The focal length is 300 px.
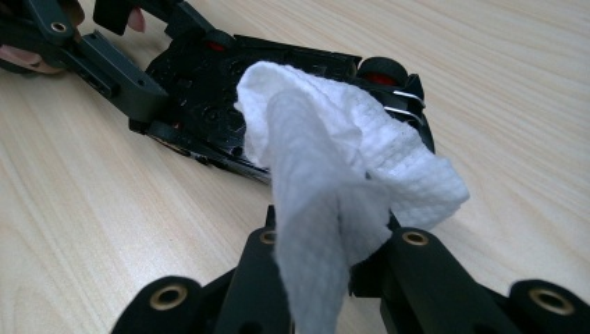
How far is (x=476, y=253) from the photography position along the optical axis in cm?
12.7

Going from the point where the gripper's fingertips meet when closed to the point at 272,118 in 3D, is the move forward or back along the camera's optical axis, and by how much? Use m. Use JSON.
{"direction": "back", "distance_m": 0.031}

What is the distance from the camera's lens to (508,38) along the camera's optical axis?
8.00 inches

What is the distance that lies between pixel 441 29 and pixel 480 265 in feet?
0.545

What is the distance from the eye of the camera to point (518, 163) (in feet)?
0.491

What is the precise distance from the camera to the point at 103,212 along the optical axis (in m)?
0.149

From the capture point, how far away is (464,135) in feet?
0.529

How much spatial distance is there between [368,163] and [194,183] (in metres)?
0.100

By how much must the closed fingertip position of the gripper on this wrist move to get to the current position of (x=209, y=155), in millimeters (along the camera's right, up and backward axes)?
(-48, 14, -26)

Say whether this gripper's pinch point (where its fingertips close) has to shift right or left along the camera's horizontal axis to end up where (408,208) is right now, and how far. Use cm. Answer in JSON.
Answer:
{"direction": "right", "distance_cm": 2.7}

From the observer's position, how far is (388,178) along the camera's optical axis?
0.088 metres

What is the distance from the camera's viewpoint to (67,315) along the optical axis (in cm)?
12.4

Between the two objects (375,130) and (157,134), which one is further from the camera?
(157,134)

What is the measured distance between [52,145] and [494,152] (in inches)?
9.67

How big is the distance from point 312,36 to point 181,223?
0.157m

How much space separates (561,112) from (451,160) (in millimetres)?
74

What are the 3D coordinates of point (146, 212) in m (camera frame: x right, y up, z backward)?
(-0.072, -0.022, -0.148)

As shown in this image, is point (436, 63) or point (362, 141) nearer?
point (362, 141)

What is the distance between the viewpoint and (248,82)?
91 mm

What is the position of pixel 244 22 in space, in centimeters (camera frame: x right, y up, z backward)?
(-3.8, 11.2, -23.3)

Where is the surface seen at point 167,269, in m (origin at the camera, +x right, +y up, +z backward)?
(-0.055, -0.044, -0.132)

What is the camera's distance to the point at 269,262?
0.207 feet

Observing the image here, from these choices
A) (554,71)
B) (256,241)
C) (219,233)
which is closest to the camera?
(256,241)

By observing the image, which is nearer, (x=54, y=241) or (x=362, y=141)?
(x=362, y=141)

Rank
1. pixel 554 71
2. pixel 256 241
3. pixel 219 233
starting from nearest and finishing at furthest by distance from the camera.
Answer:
pixel 256 241 → pixel 219 233 → pixel 554 71

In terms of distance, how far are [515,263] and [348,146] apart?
9.8cm

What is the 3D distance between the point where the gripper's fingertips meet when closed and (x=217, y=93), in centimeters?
7.2
